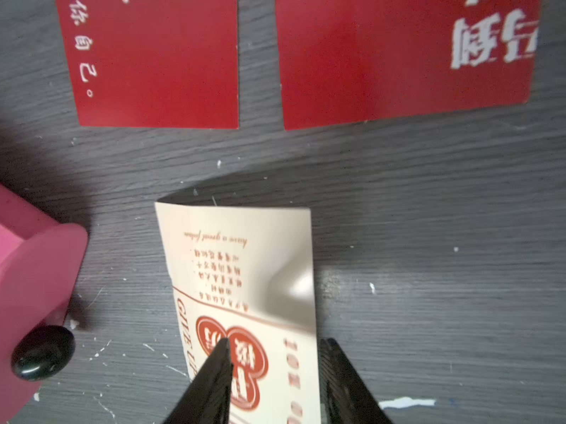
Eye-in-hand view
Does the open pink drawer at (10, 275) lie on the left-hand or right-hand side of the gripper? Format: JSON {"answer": "left"}
